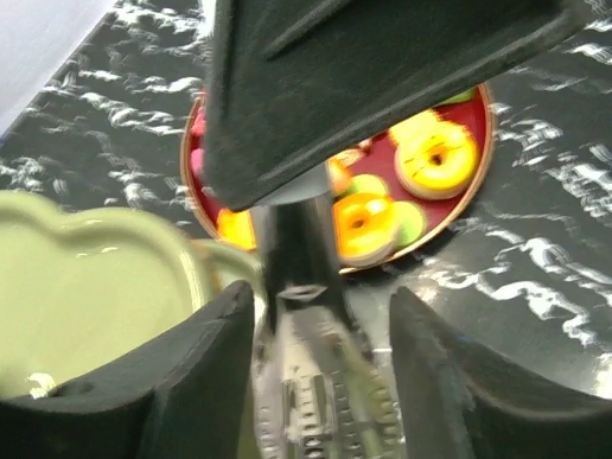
camera-to-spot at pixel [591, 192] minus camera-to-spot at pixel [88, 304], in millimetres? Leave out the unit.
217
Which one is closer to the lens, the spot at pixel [135, 235] or the spot at pixel [403, 74], in this image?
spot at pixel [403, 74]
Tell me how far into the scene the spot at pixel [210, 106] sits, measured from the camera. Measure in millimetres. Leave out the unit.
105
Do you think the spot at pixel [50, 72] or the spot at pixel [291, 178] is closer to the camera?
spot at pixel [291, 178]
